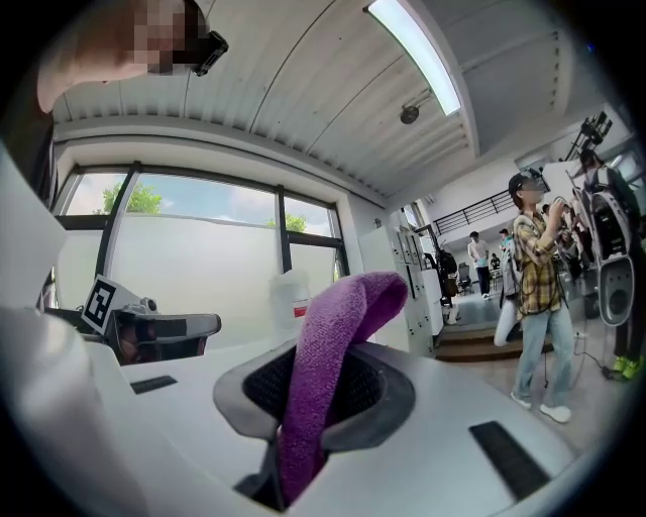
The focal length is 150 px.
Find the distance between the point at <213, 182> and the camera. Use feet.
Around 4.4 ft.
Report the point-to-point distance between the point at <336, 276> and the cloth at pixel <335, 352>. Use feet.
Around 6.6 ft.
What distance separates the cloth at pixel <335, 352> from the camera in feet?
Around 0.2 ft.
